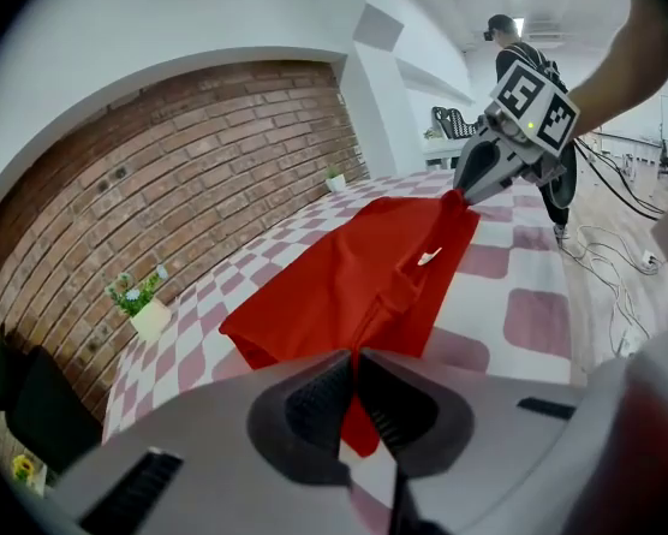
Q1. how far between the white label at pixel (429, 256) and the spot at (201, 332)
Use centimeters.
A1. 39.9 cm

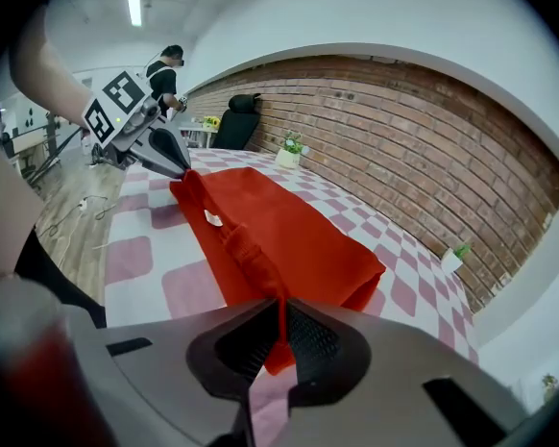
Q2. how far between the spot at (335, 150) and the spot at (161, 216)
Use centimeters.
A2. 75.3 cm

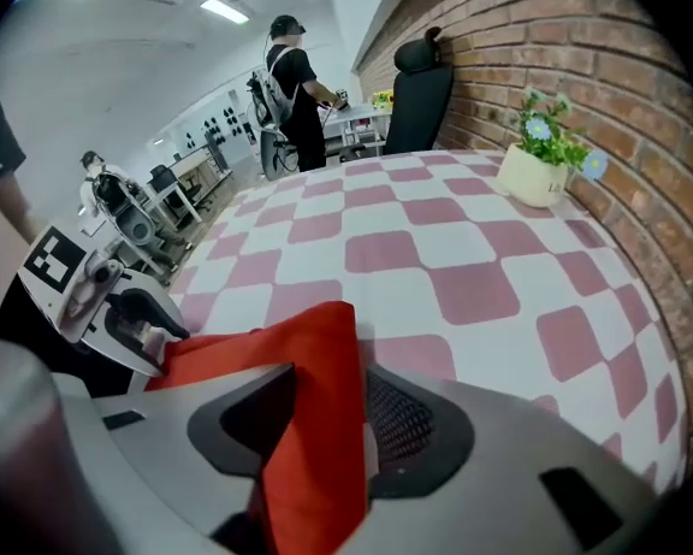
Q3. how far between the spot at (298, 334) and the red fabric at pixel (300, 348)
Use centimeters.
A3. 1.1 cm

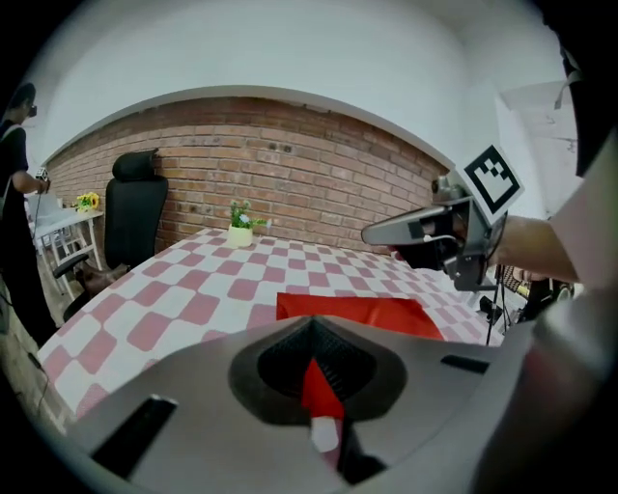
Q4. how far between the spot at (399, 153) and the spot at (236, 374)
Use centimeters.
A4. 98.5 cm

